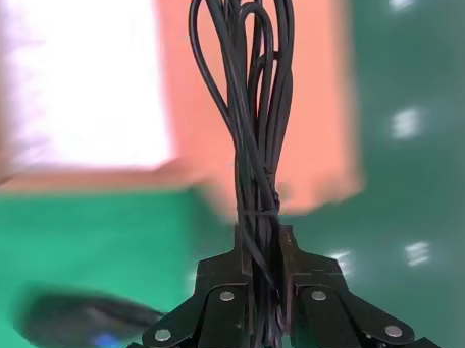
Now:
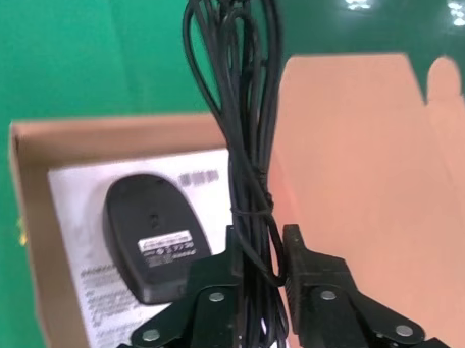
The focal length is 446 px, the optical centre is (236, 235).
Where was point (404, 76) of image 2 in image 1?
out of view
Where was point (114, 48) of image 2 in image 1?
out of view
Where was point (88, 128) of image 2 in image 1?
out of view
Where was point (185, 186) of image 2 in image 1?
out of view
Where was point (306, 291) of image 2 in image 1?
on the gripper
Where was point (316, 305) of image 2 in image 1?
on the gripper
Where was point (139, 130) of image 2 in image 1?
out of view
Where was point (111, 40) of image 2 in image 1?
out of view
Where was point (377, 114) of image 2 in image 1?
out of view
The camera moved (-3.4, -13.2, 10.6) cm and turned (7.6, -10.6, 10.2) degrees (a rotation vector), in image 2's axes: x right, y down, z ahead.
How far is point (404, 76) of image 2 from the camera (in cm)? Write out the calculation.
Match in image 1: out of view, so can't triangulate
Estimated depth ≈ 39.0 cm
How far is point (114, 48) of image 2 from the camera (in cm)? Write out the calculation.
Match in image 1: out of view, so can't triangulate
Estimated depth ≈ 36.5 cm
